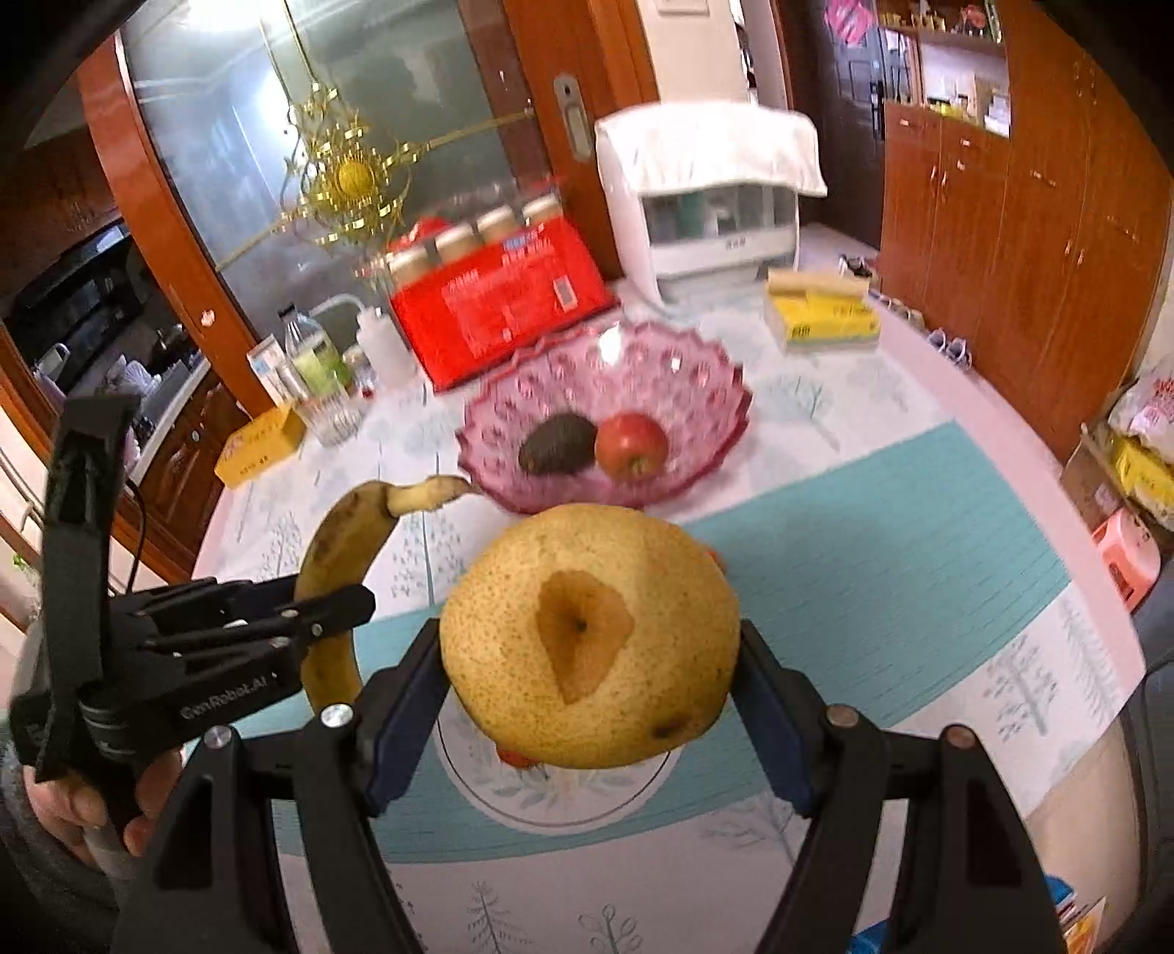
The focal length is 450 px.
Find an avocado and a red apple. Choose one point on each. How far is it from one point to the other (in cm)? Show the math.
Avocado: at (560, 445), depth ≈ 40.2 cm
Red apple: at (629, 442), depth ≈ 37.4 cm
Difference across the image ≈ 6.0 cm
Depth difference = 40.2 − 37.4 = 2.8 cm
Distance = √(difference across the image² + depth difference²) = √(6.0² + 2.8²) = 6.6 cm
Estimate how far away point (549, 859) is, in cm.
23.8
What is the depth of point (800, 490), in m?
0.378
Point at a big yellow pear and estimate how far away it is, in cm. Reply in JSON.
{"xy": [588, 637], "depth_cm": 9.0}
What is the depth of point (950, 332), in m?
1.457
